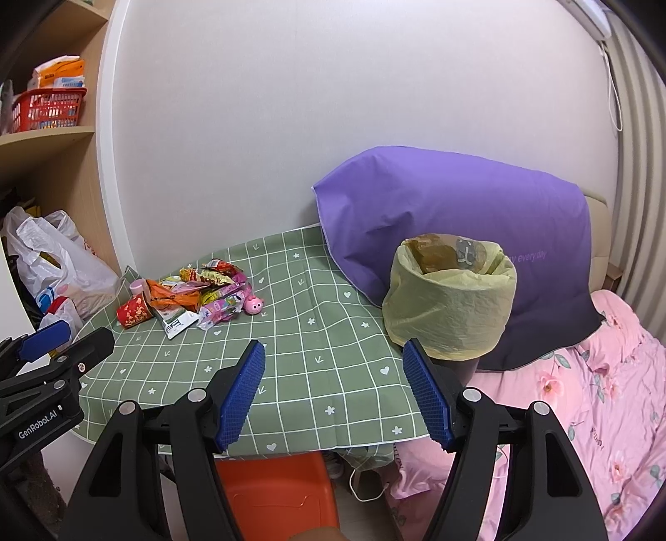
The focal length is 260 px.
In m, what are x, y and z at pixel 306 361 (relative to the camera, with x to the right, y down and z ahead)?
(-0.050, 0.148, 0.441)

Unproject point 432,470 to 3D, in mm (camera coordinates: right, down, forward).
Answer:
(199, 390, 392)

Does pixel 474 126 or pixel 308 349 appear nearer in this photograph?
pixel 308 349

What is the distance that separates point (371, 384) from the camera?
393mm

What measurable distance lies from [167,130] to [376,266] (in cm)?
65.3

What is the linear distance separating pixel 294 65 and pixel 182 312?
65.3 centimetres

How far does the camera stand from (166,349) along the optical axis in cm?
45.4

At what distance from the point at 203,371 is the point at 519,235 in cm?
88.4

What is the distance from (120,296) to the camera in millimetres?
505

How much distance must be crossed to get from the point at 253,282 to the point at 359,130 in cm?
47.6

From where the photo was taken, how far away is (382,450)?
0.420 metres

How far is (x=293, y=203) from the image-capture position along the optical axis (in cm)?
65.5

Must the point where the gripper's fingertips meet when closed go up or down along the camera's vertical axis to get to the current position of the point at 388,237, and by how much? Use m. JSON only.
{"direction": "up", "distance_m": 0.133}

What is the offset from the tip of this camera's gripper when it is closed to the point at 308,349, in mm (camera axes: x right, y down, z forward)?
(-50, 94, 335)

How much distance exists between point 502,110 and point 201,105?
905 mm

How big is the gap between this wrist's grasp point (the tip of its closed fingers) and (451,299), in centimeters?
29.9

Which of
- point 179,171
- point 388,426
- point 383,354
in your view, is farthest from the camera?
point 179,171

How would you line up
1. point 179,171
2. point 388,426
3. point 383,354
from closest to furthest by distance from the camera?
point 388,426
point 383,354
point 179,171

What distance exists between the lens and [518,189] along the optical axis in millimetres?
609

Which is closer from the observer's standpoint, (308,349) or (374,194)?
(308,349)

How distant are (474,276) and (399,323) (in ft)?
0.509

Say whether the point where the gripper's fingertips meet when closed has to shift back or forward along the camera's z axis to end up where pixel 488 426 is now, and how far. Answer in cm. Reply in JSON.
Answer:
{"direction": "back", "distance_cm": 6.3}

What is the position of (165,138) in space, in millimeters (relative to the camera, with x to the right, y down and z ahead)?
(-438, -363, 488)

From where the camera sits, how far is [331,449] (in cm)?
35.4

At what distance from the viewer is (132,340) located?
46.0cm

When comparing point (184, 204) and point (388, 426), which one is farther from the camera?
point (184, 204)

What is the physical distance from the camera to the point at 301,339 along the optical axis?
1.602 ft
